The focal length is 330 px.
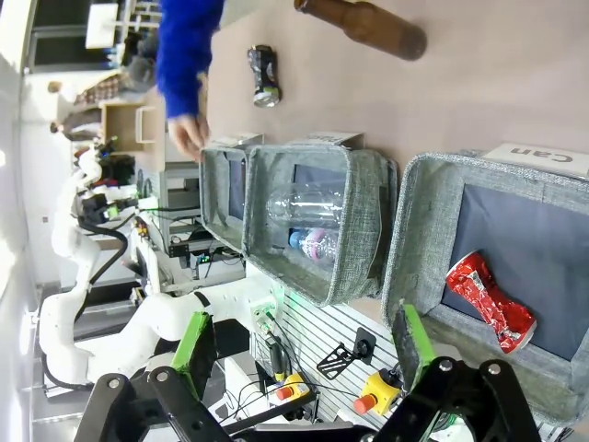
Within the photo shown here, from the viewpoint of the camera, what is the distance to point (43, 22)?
3692 mm

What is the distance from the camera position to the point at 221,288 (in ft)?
3.269

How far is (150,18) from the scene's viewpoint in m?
4.655

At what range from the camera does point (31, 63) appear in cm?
374.2

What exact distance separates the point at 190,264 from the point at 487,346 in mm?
2719

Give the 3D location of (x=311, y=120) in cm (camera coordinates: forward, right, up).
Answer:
(59.5, 3.1, 19.8)

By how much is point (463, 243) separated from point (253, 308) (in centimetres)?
76.0

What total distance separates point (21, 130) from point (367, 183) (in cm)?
580.8

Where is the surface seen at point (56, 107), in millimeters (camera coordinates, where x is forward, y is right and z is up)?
(4149, -3831, 1926)

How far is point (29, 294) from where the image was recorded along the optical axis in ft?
12.257

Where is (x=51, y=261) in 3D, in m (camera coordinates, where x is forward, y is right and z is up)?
(4.386, -3.959, -0.550)

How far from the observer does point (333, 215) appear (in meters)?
0.553

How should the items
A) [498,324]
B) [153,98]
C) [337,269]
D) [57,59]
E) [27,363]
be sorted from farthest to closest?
1. [57,59]
2. [27,363]
3. [153,98]
4. [337,269]
5. [498,324]

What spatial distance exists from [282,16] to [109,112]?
2212 millimetres

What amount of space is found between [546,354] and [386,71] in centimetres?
43.5

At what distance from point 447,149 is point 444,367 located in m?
0.347

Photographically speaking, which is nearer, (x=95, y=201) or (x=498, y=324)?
(x=498, y=324)

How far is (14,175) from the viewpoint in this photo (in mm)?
3601

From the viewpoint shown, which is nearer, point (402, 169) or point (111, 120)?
point (402, 169)

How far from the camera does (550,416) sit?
218 mm

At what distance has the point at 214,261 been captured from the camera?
8.980 feet

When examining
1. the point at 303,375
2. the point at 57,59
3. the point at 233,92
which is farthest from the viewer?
the point at 57,59

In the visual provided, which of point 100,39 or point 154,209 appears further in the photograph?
point 100,39
